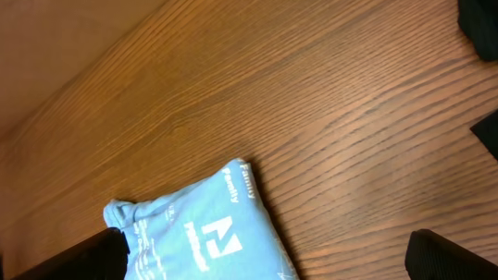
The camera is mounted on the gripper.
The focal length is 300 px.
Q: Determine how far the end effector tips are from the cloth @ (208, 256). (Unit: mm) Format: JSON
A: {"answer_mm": 272}
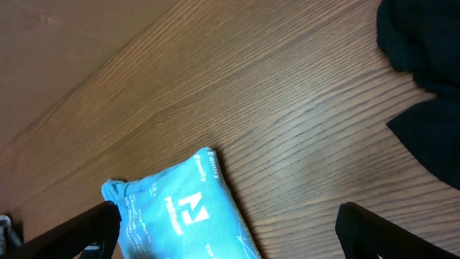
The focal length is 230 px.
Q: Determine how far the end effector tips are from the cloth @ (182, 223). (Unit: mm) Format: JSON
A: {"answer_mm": 268}
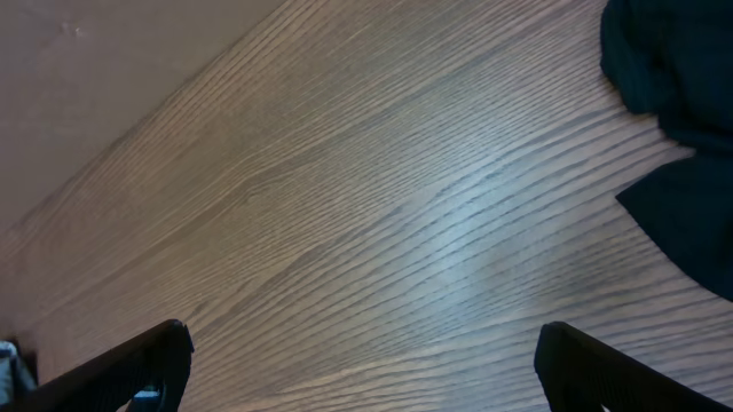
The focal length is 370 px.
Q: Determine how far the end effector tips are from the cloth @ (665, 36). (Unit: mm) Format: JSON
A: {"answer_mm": 285}
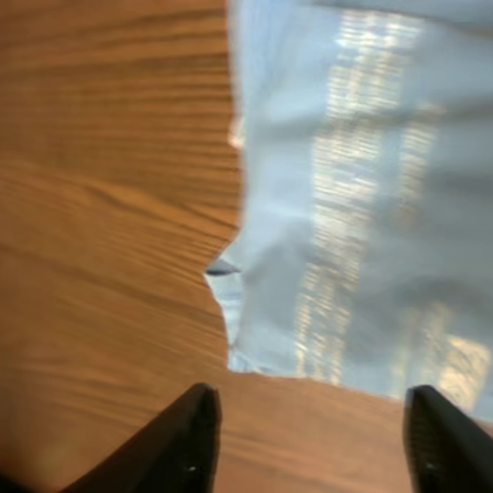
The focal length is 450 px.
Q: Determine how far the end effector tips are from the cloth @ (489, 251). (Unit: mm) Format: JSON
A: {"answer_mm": 151}
